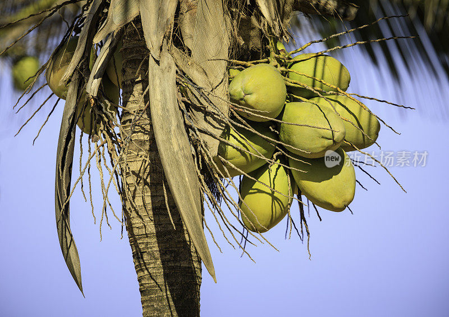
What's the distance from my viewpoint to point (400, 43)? 2.82 m.
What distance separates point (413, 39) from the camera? 2.78 m.
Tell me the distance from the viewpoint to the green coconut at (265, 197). 2.18 m.
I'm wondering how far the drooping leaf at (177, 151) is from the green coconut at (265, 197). 0.40 m.
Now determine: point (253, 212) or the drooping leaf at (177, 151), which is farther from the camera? Point (253, 212).
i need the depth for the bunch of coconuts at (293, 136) 2.12 m.
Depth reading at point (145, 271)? 2.13 m.
